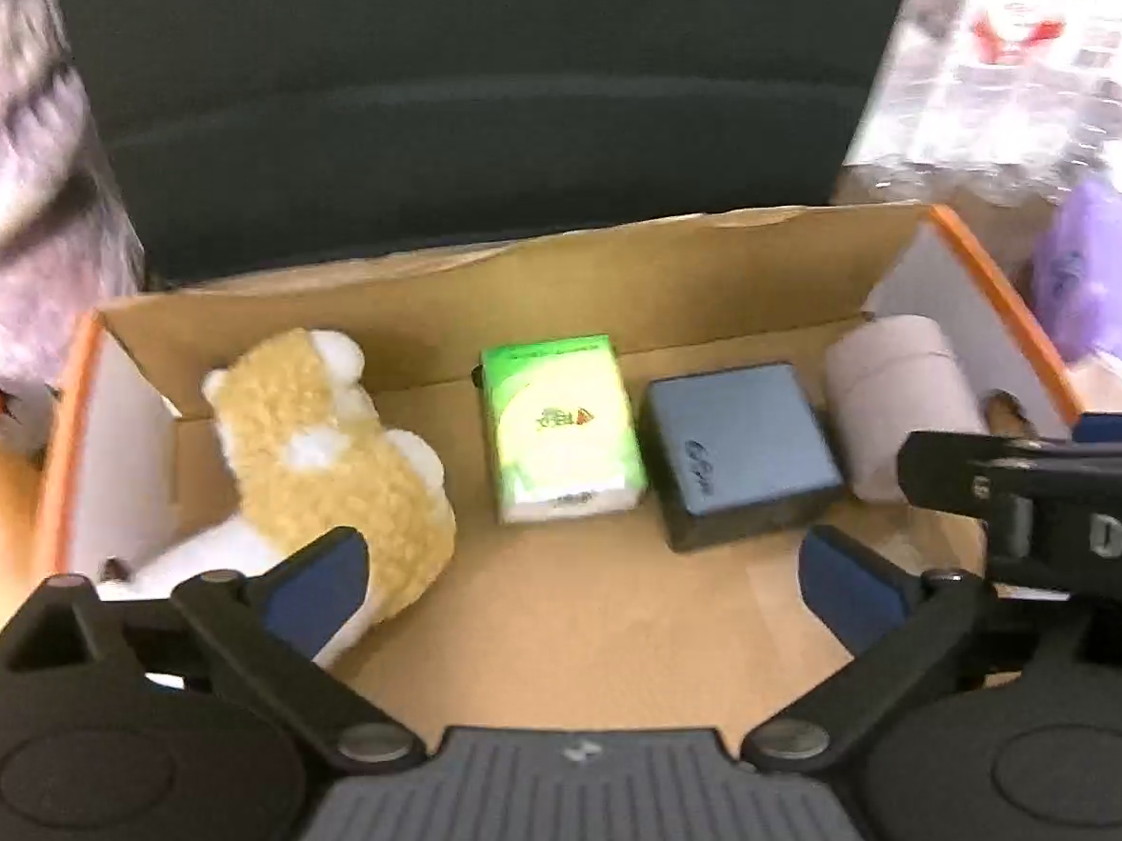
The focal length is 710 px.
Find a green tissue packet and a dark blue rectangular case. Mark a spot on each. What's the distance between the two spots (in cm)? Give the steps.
Green tissue packet: pixel (558, 428), depth ≈ 24.3 cm
Dark blue rectangular case: pixel (737, 451), depth ≈ 23.2 cm
Gap across the image ≈ 6.0 cm
Depth gap = 24.3 - 23.2 = 1.1 cm
Straight-line distance = √(gap across the image² + depth gap²) = √(6.0² + 1.1²) = 6.1 cm
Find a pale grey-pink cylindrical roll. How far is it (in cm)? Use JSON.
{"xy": [890, 413], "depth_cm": 23.0}
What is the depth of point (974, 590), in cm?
8.7
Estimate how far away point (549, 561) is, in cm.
23.5
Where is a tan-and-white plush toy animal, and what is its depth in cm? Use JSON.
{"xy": [328, 461], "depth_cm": 18.9}
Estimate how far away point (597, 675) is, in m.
0.213
